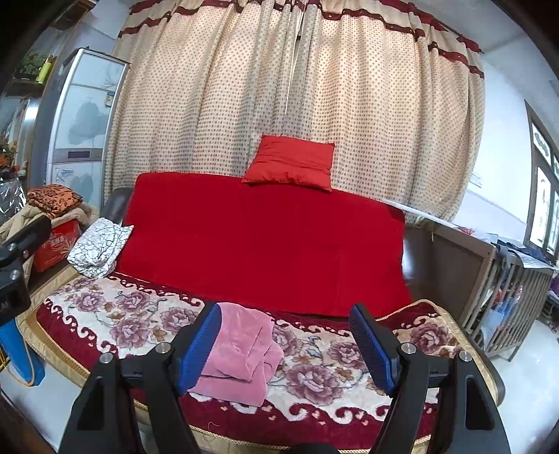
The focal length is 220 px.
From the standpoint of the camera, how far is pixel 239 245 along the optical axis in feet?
2.796

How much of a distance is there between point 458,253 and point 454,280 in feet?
0.409

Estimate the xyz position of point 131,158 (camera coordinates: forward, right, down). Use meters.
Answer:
(1.052, -0.982, -0.569)

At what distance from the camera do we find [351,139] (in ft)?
3.402

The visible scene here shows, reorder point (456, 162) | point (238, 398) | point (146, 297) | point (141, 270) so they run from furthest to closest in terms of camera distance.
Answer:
point (456, 162)
point (141, 270)
point (146, 297)
point (238, 398)

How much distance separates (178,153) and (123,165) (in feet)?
1.471

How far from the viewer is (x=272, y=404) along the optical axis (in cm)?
36.8

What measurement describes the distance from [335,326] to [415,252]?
1.882ft

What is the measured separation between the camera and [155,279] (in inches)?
30.76

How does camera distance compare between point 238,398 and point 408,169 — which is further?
point 408,169

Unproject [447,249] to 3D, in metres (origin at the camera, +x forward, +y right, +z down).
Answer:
(0.812, 0.792, 0.015)

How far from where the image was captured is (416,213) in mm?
853

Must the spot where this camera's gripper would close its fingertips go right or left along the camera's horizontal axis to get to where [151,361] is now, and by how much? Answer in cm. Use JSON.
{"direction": "left", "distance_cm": 5.7}

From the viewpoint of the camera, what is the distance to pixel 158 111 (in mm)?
963

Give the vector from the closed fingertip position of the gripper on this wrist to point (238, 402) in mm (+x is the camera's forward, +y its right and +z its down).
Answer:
(215, -93, 281)

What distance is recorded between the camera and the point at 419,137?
960mm

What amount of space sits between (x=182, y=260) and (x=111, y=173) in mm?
991

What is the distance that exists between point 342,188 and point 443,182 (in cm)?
72.3

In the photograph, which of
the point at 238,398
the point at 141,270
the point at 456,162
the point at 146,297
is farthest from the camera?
the point at 456,162

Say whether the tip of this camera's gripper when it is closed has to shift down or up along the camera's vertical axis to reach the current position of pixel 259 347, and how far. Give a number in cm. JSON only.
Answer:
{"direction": "down", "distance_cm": 19.7}

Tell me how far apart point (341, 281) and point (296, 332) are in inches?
10.82

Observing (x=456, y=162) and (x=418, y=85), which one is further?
(x=456, y=162)

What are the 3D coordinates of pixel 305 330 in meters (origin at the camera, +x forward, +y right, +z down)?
(0.654, 0.072, 0.272)

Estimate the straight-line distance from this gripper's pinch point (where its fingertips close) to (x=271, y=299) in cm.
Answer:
67.3

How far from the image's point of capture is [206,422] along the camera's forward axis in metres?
0.299

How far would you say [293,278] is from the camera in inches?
31.69

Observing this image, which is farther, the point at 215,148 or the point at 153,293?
the point at 215,148
